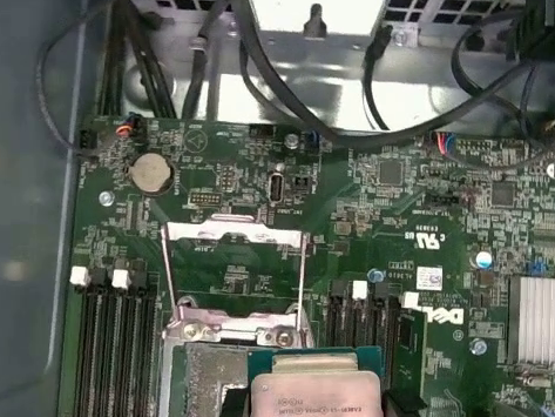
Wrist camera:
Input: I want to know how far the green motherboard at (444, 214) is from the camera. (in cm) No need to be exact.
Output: Close to 24 cm.
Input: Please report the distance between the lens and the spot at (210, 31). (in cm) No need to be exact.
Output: 27 cm, roughly.
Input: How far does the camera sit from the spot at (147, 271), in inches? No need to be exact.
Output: Maybe 9 in.
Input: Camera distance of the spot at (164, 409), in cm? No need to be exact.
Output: Maybe 23 cm.
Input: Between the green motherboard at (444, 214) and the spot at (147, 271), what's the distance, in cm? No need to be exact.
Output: My estimate is 15 cm.
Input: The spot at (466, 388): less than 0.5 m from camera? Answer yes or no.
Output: Yes.
